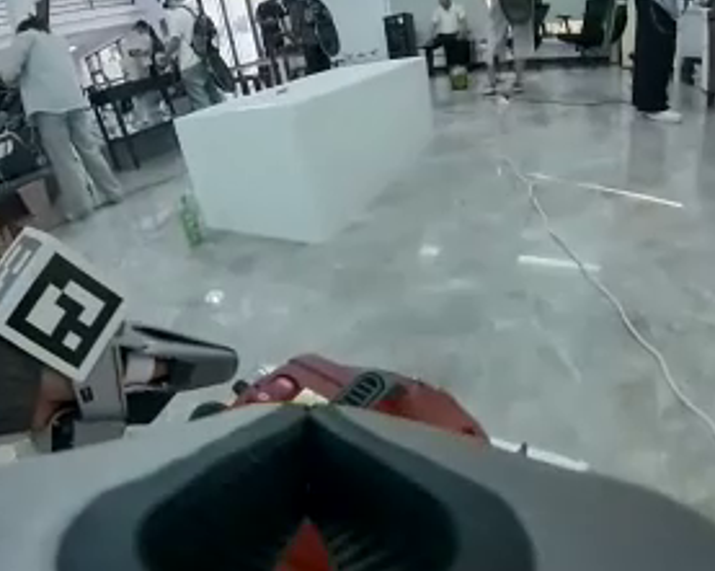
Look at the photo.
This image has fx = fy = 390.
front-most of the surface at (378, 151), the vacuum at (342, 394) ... the vacuum at (342, 394)
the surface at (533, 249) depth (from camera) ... 1.28 m
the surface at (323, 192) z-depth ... 1.46 m
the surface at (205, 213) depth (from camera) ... 1.80 m
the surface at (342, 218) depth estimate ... 1.61 m
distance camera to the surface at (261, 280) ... 1.38 m
